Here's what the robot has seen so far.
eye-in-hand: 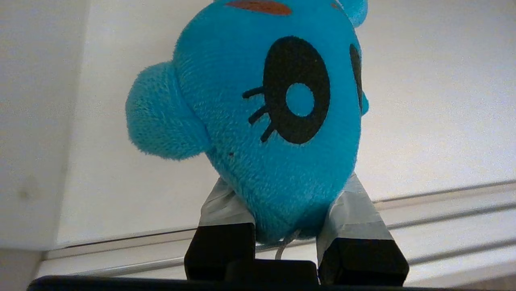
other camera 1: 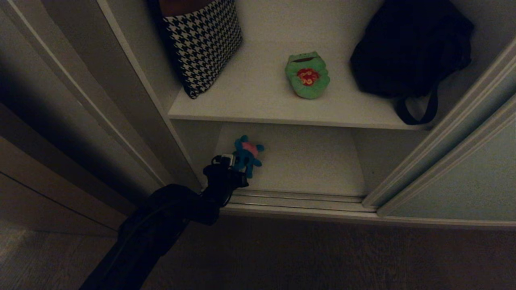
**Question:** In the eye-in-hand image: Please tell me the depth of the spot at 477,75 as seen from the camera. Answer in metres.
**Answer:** That's 0.417 m.

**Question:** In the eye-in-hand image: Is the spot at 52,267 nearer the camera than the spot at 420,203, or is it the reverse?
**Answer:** The spot at 52,267 is closest.

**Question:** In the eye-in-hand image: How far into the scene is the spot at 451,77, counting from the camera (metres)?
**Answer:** 0.405 m, roughly.

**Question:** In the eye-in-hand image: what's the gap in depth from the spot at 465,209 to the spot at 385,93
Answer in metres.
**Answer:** The spot at 385,93 is farther by 0.056 m.

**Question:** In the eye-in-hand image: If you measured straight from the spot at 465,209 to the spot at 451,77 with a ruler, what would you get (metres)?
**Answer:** Approximately 0.212 m.

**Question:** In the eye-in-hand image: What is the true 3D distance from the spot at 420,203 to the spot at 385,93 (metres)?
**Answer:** I get 0.156 m.

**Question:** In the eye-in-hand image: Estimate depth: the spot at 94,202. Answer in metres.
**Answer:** Estimated at 0.249 m.

